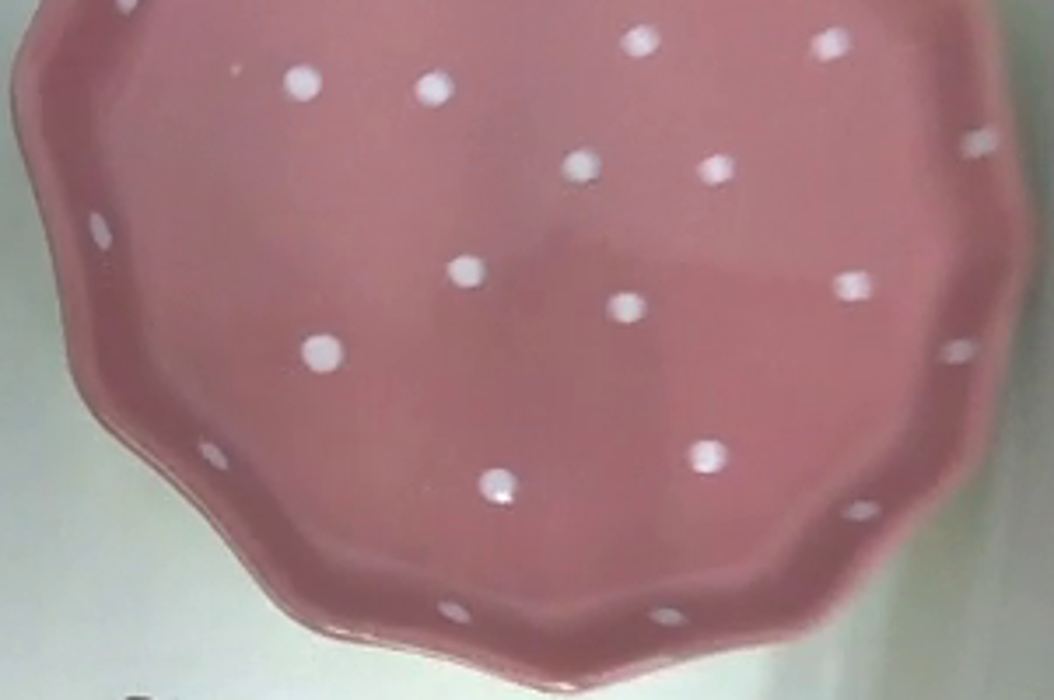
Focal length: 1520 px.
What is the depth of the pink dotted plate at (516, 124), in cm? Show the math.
Actual size ≈ 19.3 cm
Edge pixels: (60, 279), (999, 65)
Size in the image = √((999 - 60)² + (279 - 65)²) = 963 px
Depth = focal length × actual size / size in the image = 1520 × 19.3 / 963 = 30.5 cm
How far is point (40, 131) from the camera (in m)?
0.251
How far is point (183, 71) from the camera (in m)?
0.272
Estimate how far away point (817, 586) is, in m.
0.303
